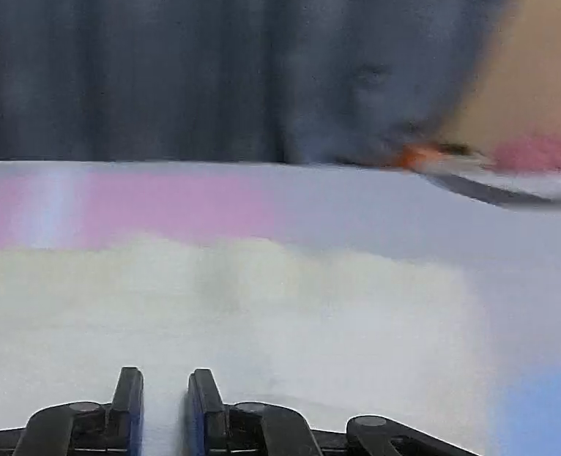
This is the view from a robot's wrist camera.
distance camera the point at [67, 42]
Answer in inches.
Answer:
38.2
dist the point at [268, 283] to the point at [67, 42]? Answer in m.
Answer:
0.956
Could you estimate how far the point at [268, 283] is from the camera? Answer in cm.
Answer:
20.0
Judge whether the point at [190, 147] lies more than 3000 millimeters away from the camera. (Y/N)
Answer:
N
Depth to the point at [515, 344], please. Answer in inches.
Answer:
7.4
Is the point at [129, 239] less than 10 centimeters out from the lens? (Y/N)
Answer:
N
